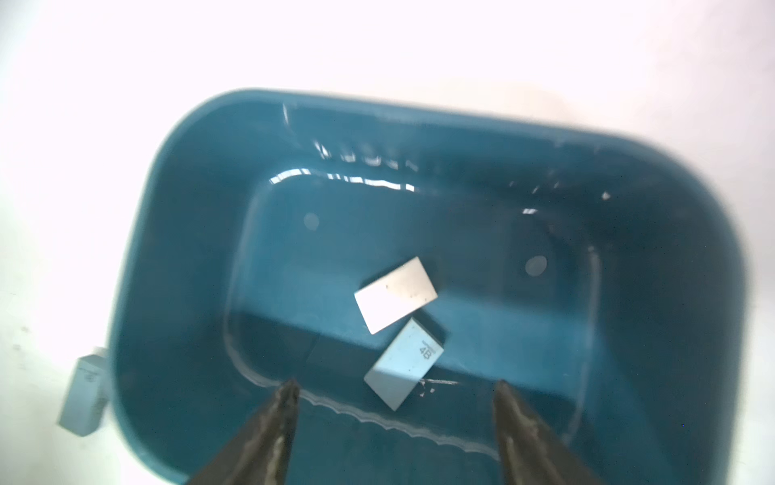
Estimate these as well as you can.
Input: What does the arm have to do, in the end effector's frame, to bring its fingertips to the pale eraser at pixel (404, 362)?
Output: right: 0.007 m, then down: 0.039 m, then forward: 0.047 m
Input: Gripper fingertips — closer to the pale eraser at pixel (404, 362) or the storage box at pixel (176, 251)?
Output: the pale eraser
